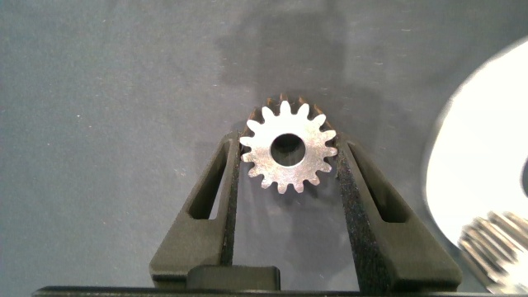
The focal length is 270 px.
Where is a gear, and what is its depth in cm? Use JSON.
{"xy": [289, 153], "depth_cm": 13.7}
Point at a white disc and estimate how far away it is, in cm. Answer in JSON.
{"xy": [479, 153], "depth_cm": 13.6}
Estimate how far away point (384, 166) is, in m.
0.147
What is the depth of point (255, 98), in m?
0.137
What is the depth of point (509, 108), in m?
0.128
